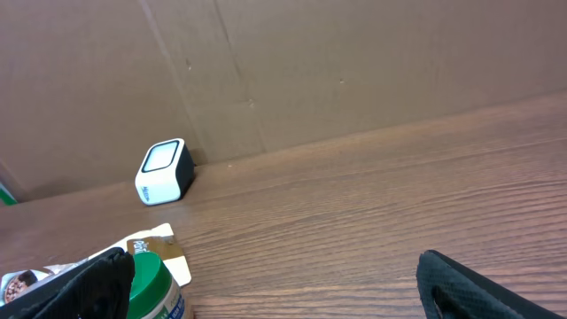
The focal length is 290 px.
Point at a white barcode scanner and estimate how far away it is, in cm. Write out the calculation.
Position in the image: (164, 177)
Edge pixels: (135, 179), (193, 165)
Span in pixels = √((193 - 135)² + (179 - 165)²) = 60 px
True span ≈ 11.7 cm
Distance from the camera = focal length · true span / span in pixels = 290 · 11.7 / 60 = 56.5 cm
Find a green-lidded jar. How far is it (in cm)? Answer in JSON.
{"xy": [156, 298], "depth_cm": 25.4}
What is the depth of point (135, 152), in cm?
72.5
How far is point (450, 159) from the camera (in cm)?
43.4
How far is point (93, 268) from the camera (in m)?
0.076
